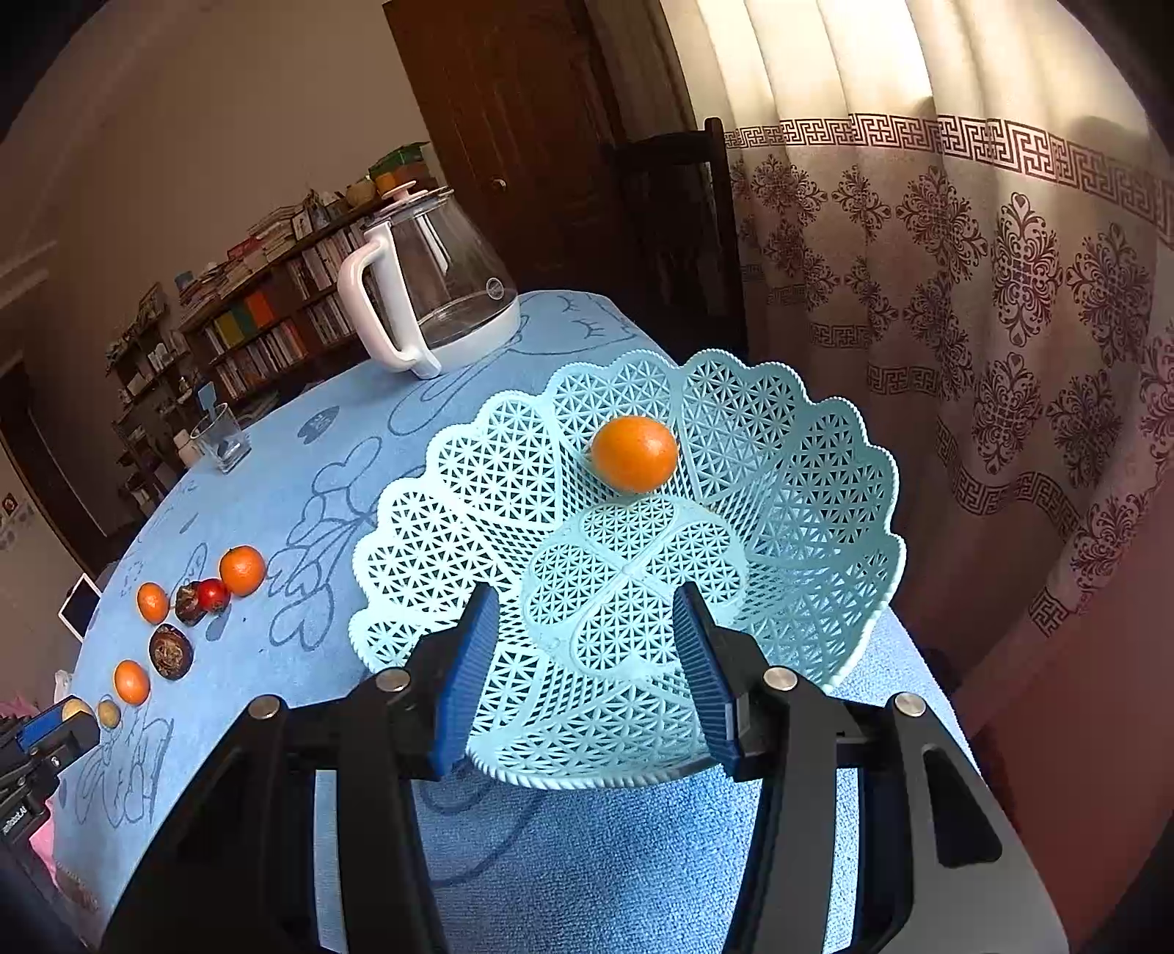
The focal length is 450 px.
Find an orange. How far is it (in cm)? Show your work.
Location: (633, 452)
Endpoints: (590, 454), (677, 454)
Size in pixels = 677 - 590 = 87 px
Real size ~ 4.3 cm
Distance = focal length * real size / size in pixels = 450 * 4.3 / 87 = 22.2 cm
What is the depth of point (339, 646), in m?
0.210
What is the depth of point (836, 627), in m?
0.120
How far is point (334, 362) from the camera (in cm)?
194.9
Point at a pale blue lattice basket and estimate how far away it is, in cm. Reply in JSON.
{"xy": [772, 511], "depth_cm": 19.3}
